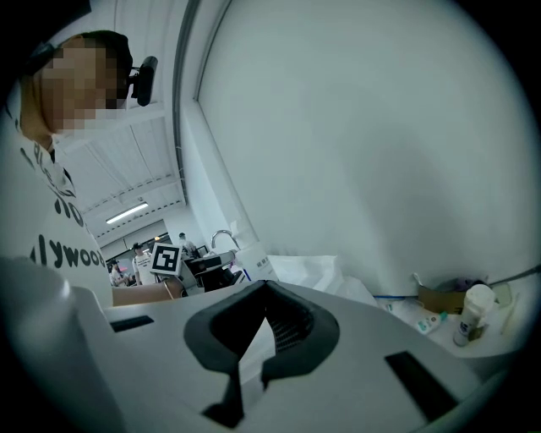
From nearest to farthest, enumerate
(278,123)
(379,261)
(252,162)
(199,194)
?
1. (379,261)
2. (278,123)
3. (252,162)
4. (199,194)

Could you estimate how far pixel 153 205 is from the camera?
3.14m

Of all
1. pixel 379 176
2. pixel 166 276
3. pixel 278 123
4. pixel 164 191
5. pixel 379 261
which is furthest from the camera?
pixel 164 191

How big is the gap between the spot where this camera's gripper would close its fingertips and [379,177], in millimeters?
410

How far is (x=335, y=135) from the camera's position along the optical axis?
1.098 feet

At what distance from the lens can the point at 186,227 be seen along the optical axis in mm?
3774

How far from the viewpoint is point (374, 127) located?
24.2 centimetres

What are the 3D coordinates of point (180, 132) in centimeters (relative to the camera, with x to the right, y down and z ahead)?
(-125.5, -123.9, 137.3)

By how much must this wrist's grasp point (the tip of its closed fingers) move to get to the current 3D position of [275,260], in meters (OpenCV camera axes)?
(0.032, 0.121, 0.420)

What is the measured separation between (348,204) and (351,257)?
0.22m

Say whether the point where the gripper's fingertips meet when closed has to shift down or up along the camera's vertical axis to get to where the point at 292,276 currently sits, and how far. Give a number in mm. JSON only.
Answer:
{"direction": "down", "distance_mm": 143}

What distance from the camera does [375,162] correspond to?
0.921ft

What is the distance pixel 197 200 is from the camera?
1.85m

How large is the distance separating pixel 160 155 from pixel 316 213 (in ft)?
9.01

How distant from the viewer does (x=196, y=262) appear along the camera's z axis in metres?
0.25

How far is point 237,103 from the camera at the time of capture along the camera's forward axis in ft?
1.93

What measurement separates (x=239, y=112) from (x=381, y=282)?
109.6 cm

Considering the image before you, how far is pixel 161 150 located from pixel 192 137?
148.4 cm

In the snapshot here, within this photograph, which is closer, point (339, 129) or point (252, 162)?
point (339, 129)

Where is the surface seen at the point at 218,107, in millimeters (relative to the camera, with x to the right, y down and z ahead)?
(-389, -860, 751)

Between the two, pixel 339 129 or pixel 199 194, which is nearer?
pixel 339 129

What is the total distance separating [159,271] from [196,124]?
1.33 metres

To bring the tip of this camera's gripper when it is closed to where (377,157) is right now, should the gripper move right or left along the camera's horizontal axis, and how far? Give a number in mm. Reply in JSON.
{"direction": "right", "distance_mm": 309}

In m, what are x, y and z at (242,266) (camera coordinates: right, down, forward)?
(-0.056, 0.097, 0.252)

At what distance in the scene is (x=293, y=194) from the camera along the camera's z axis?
1.861ft

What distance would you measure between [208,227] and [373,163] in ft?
6.95

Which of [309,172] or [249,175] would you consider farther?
[249,175]
